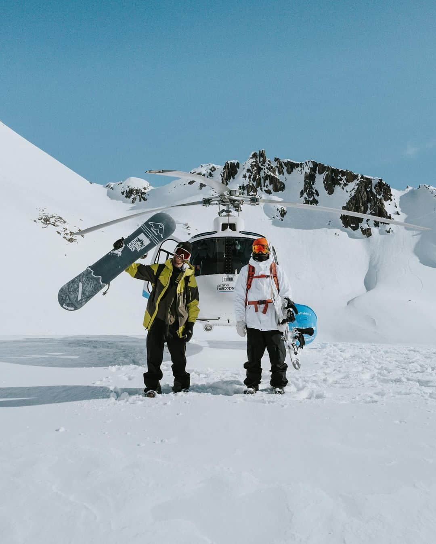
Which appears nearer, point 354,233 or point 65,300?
point 65,300

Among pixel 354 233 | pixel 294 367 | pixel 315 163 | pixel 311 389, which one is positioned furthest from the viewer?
pixel 315 163

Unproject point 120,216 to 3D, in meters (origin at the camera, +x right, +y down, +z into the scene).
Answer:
(-13.79, -7.87, 48.91)

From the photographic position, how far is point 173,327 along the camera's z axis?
4340 millimetres

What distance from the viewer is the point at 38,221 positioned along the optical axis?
29500 millimetres

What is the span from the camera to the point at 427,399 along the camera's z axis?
3711 millimetres

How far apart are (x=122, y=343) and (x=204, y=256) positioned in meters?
3.16

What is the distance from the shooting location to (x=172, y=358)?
438 centimetres

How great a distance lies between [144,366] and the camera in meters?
5.54

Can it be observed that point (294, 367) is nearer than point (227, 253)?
Yes

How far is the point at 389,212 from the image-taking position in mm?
51969

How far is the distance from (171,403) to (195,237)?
3.97 meters

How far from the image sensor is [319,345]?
27.8ft

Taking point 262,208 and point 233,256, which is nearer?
point 233,256

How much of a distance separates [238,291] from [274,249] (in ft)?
8.44

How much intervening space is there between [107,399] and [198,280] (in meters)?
3.07

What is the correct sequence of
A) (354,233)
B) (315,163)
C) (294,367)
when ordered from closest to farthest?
(294,367) < (354,233) < (315,163)

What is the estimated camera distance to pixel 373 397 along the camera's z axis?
12.5 feet

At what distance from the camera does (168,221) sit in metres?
5.81

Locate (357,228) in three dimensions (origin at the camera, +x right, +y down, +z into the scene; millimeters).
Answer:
(19710, -6115, 48938)

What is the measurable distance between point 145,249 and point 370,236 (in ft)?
156

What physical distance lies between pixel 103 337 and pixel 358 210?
47.8 meters

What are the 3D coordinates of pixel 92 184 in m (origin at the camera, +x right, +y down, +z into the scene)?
(-22.15, -15.52, 61.38)
